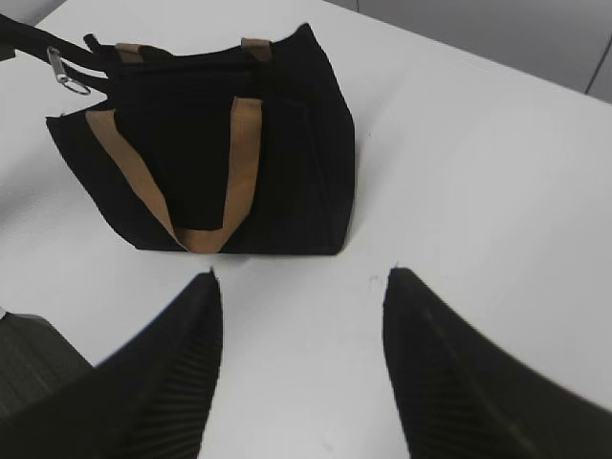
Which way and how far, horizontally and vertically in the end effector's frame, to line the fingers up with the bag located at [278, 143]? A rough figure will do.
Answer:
Move the gripper 0.02m left and 0.04m down.
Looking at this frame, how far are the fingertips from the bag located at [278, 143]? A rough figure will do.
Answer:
My estimate: 0.29m.
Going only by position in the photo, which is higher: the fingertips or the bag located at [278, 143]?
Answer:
The bag located at [278, 143] is higher in the photo.
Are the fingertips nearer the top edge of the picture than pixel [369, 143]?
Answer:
No.
